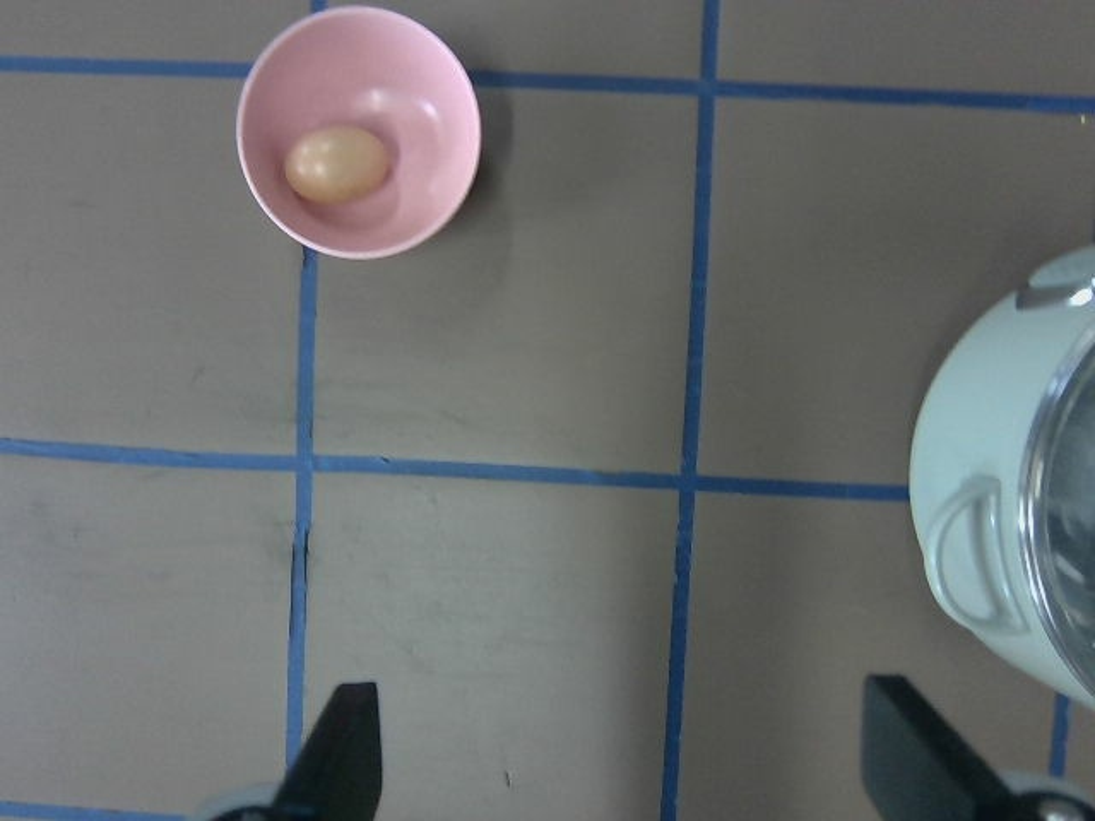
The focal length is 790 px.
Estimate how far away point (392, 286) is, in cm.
49.8
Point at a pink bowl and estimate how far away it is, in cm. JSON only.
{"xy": [366, 67], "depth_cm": 46.2}
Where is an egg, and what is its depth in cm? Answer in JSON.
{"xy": [336, 163], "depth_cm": 46.1}
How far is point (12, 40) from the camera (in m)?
0.497
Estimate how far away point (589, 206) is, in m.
0.491
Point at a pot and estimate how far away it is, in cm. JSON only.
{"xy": [1001, 471], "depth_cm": 36.6}
